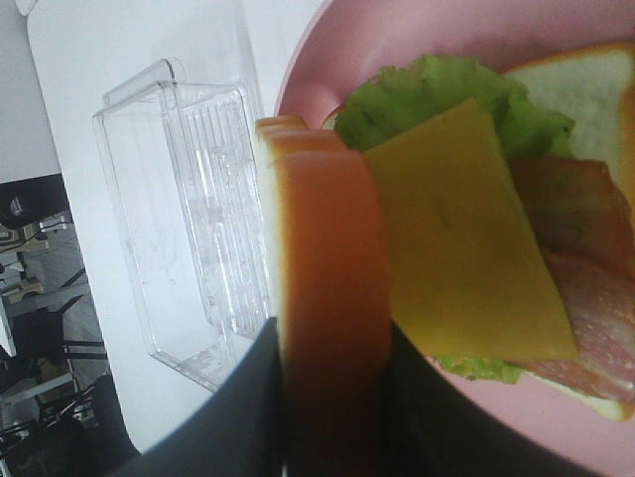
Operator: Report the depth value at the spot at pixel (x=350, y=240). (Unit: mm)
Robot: 81mm
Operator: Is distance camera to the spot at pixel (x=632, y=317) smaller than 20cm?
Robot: yes
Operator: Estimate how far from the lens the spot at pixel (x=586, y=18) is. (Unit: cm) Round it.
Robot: 14cm
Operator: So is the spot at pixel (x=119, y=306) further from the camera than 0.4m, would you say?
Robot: yes
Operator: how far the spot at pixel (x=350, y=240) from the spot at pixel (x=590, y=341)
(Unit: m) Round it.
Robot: 0.09m
